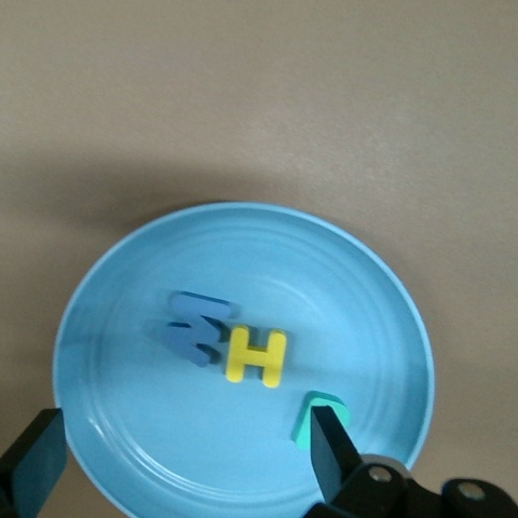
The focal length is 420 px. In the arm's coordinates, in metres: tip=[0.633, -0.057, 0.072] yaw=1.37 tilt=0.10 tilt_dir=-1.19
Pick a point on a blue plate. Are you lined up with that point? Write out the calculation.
Blue plate: pixel (176, 441)
Where the gripper would land: (205, 350)
Error right in the image ≈ -0.017 m
Error up in the image ≈ -0.060 m
Image right, in the arm's axes = (cos(yaw), sin(yaw)) = (cos(1.37), sin(1.37)) = (0.199, 0.980)
Image up, in the arm's axes = (-sin(yaw), cos(yaw)) = (-0.980, 0.199)
Move = error right × image right + error up × image up = -0.017 × (0.199, 0.980) + (-0.060) × (-0.980, 0.199) = (0.055, -0.029) m
Target = tip + move = (0.633, -0.057) + (0.055, -0.029) = (0.688, -0.086) m
Length of the move = √(0.055² + (-0.029)²) = 0.062 m
Lined up (within 0.02 m)? 0.062 ≥ 0.02, so no
